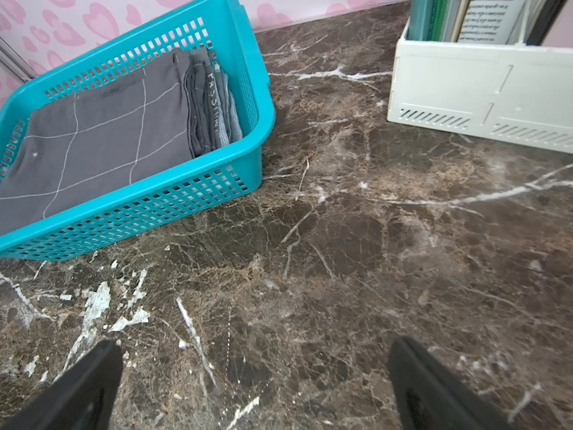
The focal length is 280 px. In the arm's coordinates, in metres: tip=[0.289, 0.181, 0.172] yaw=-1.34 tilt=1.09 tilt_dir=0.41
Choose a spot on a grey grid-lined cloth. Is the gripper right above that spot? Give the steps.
Grey grid-lined cloth: pixel (109, 136)
Spot straight below the gripper: (315, 382)
Gap right in the image ≈ -0.205 m
Gap up in the image ≈ 0.229 m
Image right, in the arm's axes = (cos(yaw), sin(yaw)) = (cos(-1.34), sin(-1.34)) = (0.229, -0.973)
Image up, in the arm's axes = (-sin(yaw), cos(yaw)) = (0.973, 0.229)
Move = gap right × image right + gap up × image up = -0.205 × (0.229, -0.973) + 0.229 × (0.973, 0.229) = (0.176, 0.252) m
New position = tip + move = (0.289, 0.181) + (0.176, 0.252) = (0.465, 0.433) m
Length of the move = √(0.176² + 0.252²) = 0.307 m
Lined up (within 0.02 m)? 0.307 ≥ 0.02, so no
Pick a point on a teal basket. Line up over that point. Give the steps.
Teal basket: pixel (131, 53)
Spot straight below the gripper: (315, 382)
Gap right in the image ≈ -0.200 m
Gap up in the image ≈ 0.363 m
Image right, in the arm's axes = (cos(yaw), sin(yaw)) = (cos(-1.34), sin(-1.34)) = (0.229, -0.973)
Image up, in the arm's axes = (-sin(yaw), cos(yaw)) = (0.973, 0.229)
Move = gap right × image right + gap up × image up = -0.200 × (0.229, -0.973) + 0.363 × (0.973, 0.229) = (0.307, 0.278) m
New position = tip + move = (0.289, 0.181) + (0.307, 0.278) = (0.596, 0.459) m
Length of the move = √(0.307² + 0.278²) = 0.414 m
Lined up before the move (within 0.02 m)? 0.414 ≥ 0.02, so no
